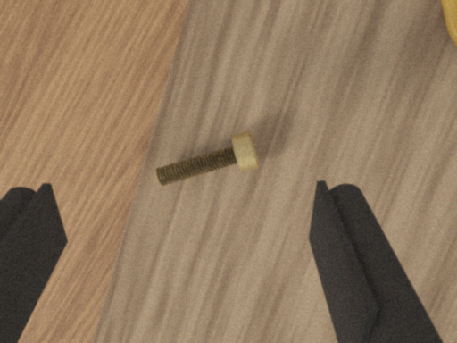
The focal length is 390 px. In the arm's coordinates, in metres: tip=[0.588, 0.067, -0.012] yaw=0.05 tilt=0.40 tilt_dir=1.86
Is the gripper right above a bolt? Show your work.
Bolt: pixel (212, 161)
Spot straight below the gripper: (214, 174)
Gap right in the picture: about 0.000 m
Gap up in the picture: about 0.007 m
Picture right, in the arm's axes = (cos(yaw), sin(yaw)) = (cos(0.05), sin(0.05)) = (0.999, 0.050)
Picture up, in the arm's axes = (-sin(yaw), cos(yaw)) = (-0.050, 0.999)
Move = gap right * picture right + gap up * picture up = 0.000 * (0.999, 0.050) + 0.007 * (-0.050, 0.999) = (0.000, 0.007) m
New position = tip + move = (0.588, 0.067) + (0.000, 0.007) = (0.588, 0.074) m
Length of the move = sqrt(0.000^2 + 0.007^2) = 0.007 m
Lined up (within 0.02 m)? 0.007 < 0.02, so yes
